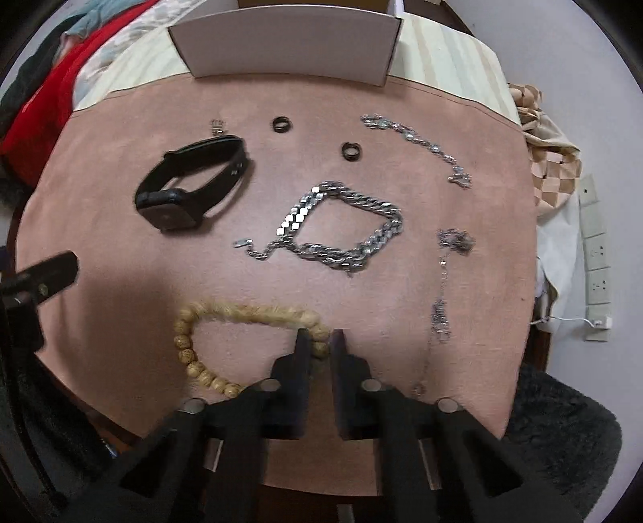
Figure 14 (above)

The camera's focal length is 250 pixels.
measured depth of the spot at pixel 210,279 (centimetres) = 13.3
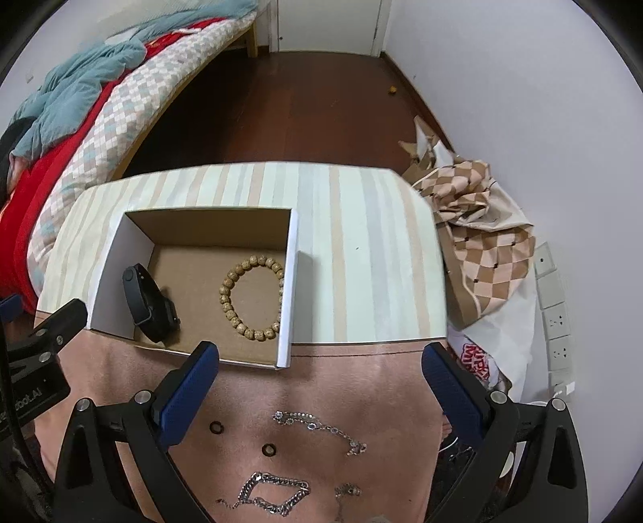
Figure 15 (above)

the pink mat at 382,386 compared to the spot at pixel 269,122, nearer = pink mat at 382,386
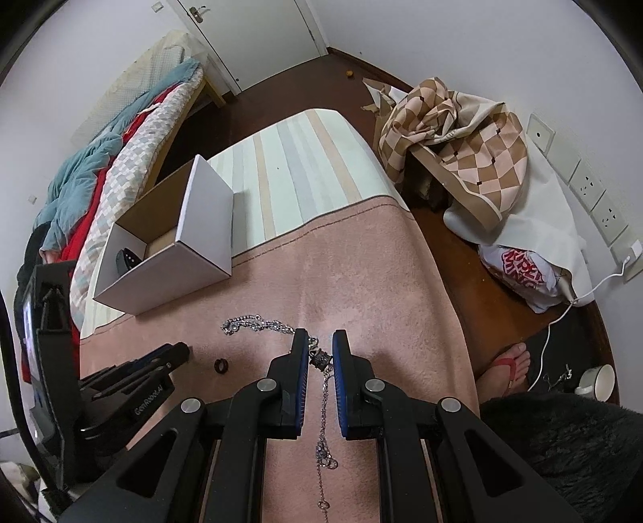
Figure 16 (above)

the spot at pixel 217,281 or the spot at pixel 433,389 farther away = spot at pixel 217,281
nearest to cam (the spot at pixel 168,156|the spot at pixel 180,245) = spot at pixel 180,245
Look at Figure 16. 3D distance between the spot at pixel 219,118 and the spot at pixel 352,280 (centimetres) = 203.2
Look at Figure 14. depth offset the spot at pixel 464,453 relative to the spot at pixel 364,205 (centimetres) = -9.4
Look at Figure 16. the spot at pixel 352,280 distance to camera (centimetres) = 18.5
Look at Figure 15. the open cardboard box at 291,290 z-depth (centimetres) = 16.5
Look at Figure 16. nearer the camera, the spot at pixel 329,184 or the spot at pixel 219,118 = spot at pixel 329,184
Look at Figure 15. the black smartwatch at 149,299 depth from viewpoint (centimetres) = 18.2
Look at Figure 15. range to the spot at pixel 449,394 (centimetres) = 7.6
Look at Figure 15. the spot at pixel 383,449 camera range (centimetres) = 18.6
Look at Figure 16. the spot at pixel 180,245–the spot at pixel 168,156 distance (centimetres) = 204.5
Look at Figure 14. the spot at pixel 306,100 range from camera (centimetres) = 15.3
